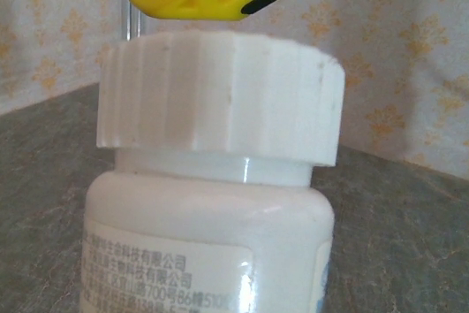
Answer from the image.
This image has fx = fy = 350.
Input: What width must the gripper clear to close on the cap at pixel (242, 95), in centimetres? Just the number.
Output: 1.7
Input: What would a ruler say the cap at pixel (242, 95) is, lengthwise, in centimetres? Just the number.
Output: 4.2
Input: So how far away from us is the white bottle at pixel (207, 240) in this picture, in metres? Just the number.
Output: 0.049
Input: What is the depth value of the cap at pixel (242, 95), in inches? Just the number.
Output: 1.9
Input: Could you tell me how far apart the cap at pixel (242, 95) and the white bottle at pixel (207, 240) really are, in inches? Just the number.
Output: 0.8
